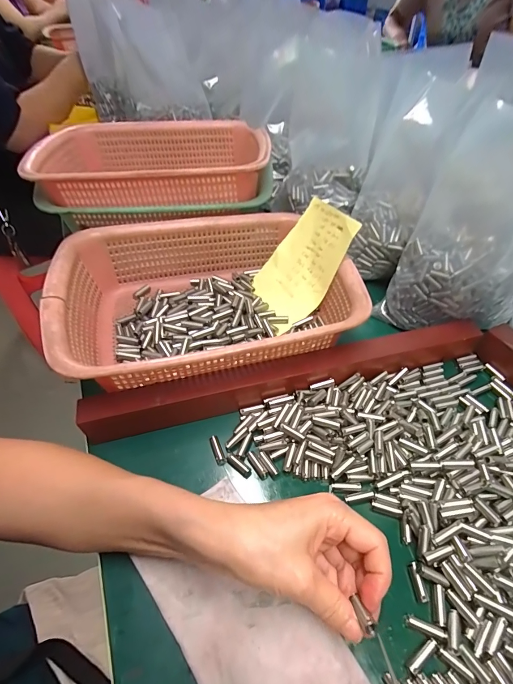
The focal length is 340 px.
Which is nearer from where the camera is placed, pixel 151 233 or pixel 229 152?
pixel 151 233

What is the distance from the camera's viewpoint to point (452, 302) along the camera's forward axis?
1.145 ft

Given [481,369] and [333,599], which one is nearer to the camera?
[333,599]

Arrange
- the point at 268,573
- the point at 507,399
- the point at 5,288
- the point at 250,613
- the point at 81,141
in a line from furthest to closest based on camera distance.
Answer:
the point at 5,288
the point at 81,141
the point at 507,399
the point at 250,613
the point at 268,573

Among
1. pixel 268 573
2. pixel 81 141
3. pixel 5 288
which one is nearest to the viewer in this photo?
pixel 268 573

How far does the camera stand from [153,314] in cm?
40.8

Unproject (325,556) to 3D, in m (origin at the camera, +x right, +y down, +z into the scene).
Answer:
(0.048, 0.148, 0.220)

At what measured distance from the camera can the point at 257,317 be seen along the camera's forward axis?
15.90 inches

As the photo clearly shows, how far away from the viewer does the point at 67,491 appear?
0.24 metres

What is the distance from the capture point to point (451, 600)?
211 mm

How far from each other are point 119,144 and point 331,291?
16.65 inches

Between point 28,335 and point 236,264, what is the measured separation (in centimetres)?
111.3

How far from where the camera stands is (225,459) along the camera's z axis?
0.30 metres

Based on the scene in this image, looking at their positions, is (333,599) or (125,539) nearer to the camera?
(333,599)

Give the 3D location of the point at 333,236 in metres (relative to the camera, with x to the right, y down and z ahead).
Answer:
(0.090, -0.117, 0.401)

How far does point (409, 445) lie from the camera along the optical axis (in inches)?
11.11

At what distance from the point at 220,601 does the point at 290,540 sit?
0.277 feet

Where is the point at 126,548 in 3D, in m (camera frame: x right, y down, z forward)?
(-0.088, 0.141, 0.226)

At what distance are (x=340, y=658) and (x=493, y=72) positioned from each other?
598 millimetres

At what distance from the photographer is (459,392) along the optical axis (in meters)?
0.34

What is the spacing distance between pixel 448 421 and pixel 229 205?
35.2 cm

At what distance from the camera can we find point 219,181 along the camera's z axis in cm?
43.8

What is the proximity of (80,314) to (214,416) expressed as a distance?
0.17 m
